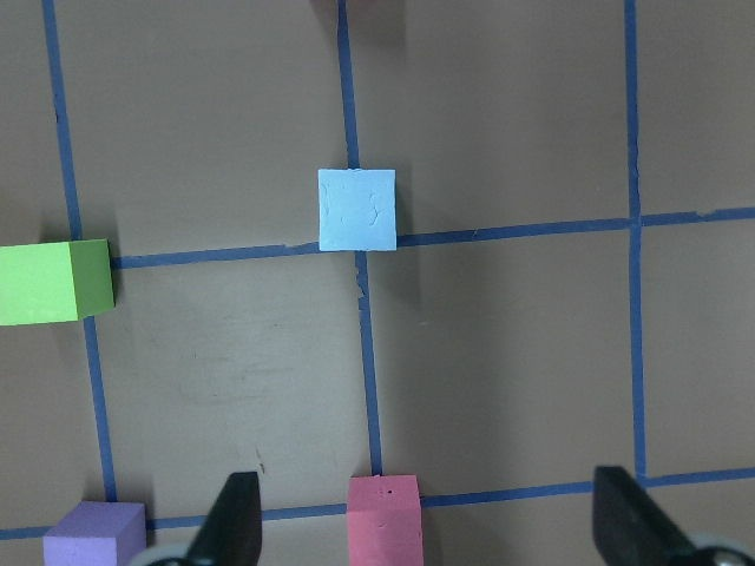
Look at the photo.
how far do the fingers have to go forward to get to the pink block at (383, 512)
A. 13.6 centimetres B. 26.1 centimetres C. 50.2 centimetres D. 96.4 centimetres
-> B.
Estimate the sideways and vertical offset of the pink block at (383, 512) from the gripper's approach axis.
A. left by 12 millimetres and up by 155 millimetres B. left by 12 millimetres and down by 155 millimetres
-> B.
